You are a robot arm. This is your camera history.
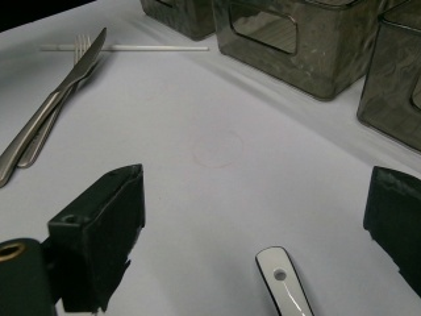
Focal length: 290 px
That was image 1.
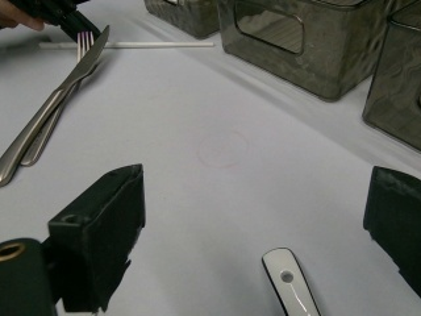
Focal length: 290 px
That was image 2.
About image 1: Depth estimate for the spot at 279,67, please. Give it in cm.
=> around 25.2 cm
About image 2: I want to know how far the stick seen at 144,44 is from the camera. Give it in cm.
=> around 35.8 cm
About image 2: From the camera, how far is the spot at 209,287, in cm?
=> around 15.2 cm
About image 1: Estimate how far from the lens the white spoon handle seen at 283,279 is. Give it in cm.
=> around 13.7 cm
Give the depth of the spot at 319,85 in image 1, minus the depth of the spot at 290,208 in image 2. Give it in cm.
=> 5.3 cm
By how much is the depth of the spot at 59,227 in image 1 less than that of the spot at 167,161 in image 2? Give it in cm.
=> 15.8 cm
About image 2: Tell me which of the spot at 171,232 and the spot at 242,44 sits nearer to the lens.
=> the spot at 171,232
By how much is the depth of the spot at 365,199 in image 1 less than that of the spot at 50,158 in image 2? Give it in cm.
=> 7.8 cm
